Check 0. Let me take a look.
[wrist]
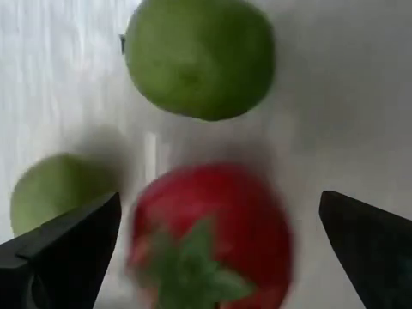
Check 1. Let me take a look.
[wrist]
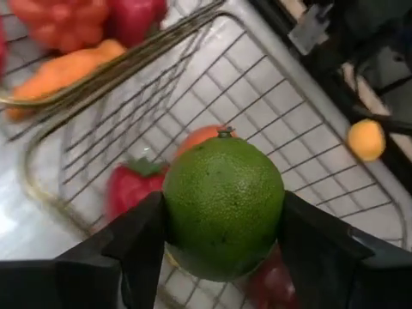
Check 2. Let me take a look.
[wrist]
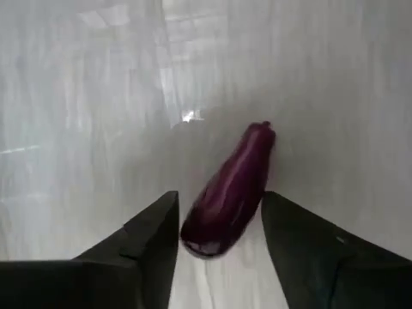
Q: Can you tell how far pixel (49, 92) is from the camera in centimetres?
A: around 12.6 centimeters
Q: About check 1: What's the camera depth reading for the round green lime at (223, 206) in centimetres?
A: around 8.5 centimeters
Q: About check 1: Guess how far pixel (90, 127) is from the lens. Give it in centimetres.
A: around 26.4 centimeters
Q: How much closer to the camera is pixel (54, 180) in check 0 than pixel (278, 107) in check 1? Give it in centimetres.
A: 32.6 centimeters
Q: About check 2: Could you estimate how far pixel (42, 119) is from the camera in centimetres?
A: around 12.7 centimeters
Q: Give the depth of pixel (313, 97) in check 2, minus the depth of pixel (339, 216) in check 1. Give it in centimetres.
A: -31.1 centimeters
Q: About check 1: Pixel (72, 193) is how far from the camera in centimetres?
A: around 23.5 centimeters
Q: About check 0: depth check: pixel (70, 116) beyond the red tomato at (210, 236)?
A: yes
